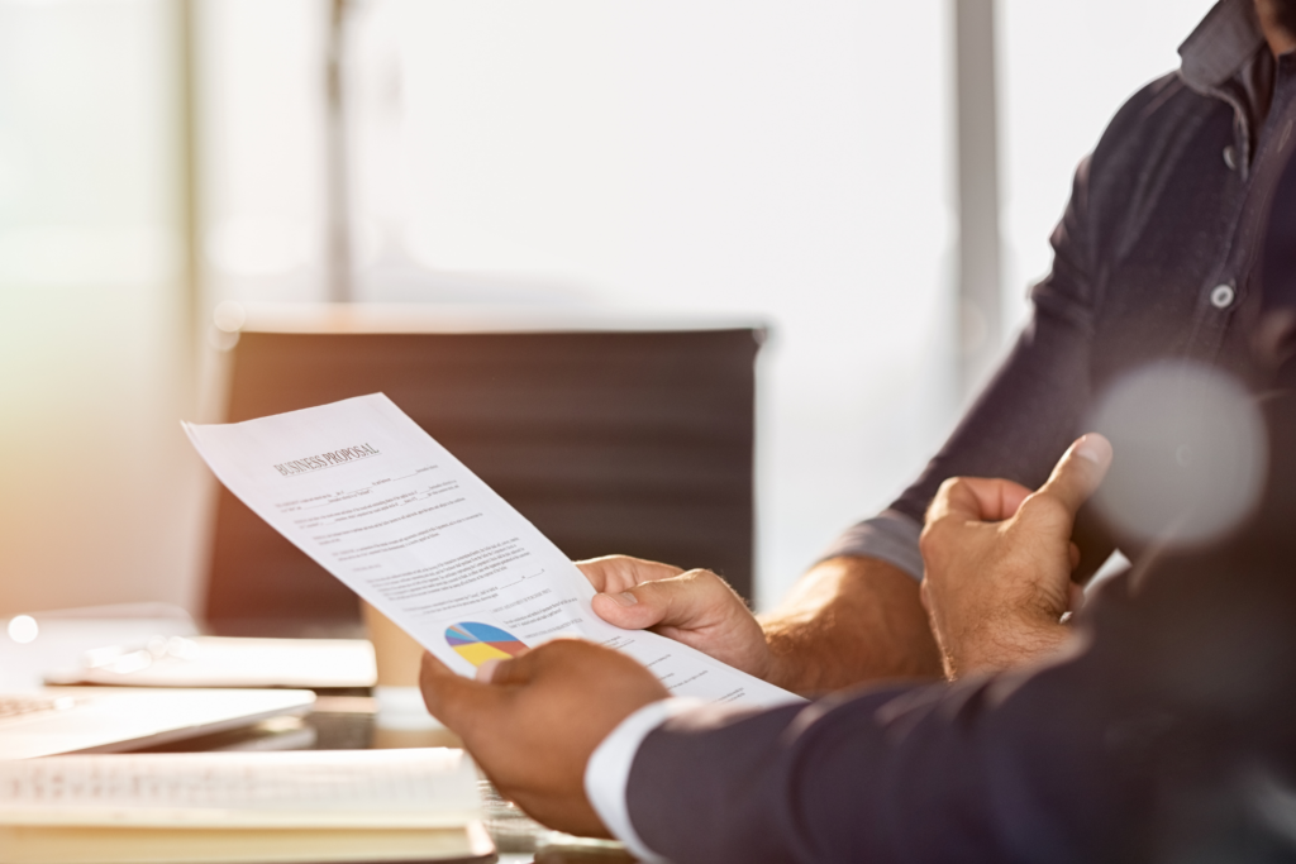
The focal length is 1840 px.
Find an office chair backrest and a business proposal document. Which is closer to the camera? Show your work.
Office chair backrest: pixel (522, 438), depth ≈ 150.2 cm
Business proposal document: pixel (433, 544), depth ≈ 87.2 cm
Comparison: 87.2 < 150.2
Closer: business proposal document
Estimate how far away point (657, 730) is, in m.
0.767
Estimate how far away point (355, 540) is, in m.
0.853
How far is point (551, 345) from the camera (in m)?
1.500
